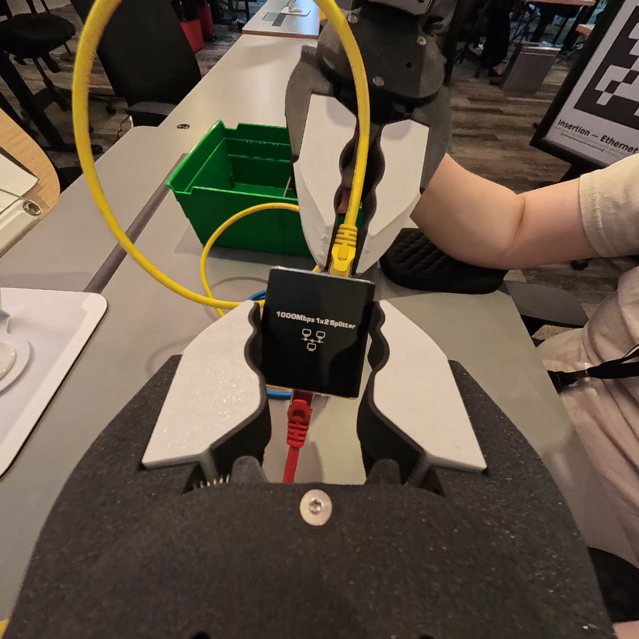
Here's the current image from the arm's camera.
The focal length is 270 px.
How far off is the surface at (398, 518) from whoever took this picture (m)? Leave out the unit. -> 0.048
How far from the camera would you say the surface at (638, 469) is (m)? Leave out the unit. -> 0.289
The surface at (117, 380) is how far from the camera (m)? Leave out the unit. -> 0.291
Does the camera see the surface at (528, 91) from a shorter distance than the surface at (528, 40)? -> Yes
What is the depth value of the surface at (555, 503) (m)? Leave out the unit. -> 0.054
I want to know how far the surface at (591, 548) is from the camera. Use m. Leave out the unit. -> 0.222
Between the surface at (638, 469) and the surface at (555, 503), what's the distance (m)? Leave out the unit. -> 0.398
